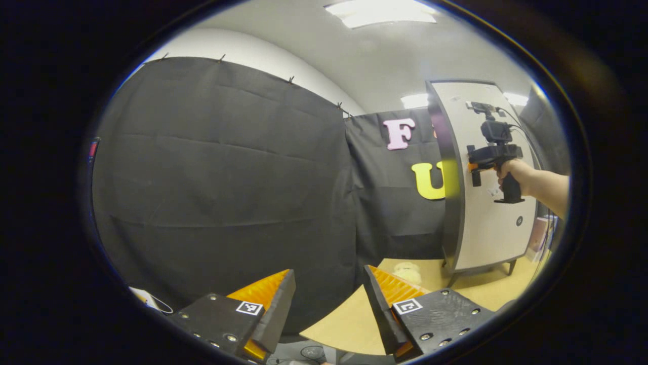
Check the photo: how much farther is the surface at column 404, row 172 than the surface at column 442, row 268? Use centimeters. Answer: About 58.8 cm
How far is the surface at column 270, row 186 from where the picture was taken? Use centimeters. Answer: About 86.5 cm
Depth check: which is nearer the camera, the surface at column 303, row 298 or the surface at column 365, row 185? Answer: The surface at column 303, row 298
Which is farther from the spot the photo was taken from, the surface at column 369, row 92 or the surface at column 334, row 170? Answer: The surface at column 369, row 92
